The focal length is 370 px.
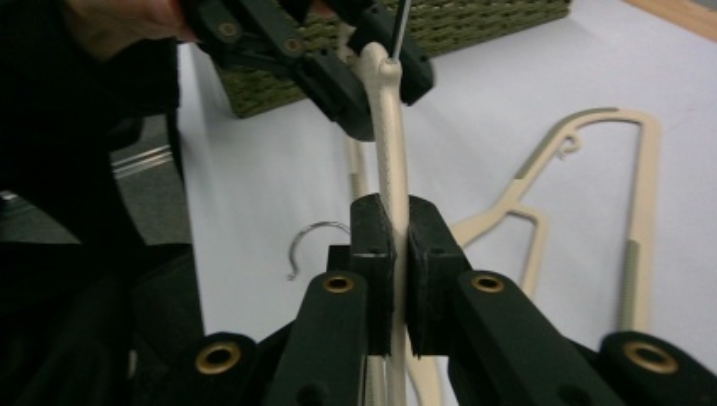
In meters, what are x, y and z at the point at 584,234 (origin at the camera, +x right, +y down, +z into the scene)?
(0.145, 0.020, 0.234)

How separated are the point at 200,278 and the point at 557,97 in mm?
322

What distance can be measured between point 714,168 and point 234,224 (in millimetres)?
342

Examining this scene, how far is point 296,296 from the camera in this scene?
0.750 feet

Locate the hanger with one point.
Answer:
(389, 142)

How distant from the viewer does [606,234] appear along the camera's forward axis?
23.3cm

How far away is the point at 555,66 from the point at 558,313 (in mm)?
249

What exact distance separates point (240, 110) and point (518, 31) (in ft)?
0.98

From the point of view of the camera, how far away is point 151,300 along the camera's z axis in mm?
363

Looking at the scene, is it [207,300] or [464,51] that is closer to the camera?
[207,300]

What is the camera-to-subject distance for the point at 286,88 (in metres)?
0.34

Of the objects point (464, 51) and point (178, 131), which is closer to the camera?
point (178, 131)

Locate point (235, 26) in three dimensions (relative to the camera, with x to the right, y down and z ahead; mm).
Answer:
(-45, -66, 136)

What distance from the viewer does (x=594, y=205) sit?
0.809 feet

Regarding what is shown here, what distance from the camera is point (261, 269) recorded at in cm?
24.3

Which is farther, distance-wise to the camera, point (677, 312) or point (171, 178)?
point (171, 178)

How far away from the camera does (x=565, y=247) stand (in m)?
0.23

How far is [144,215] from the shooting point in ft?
3.82
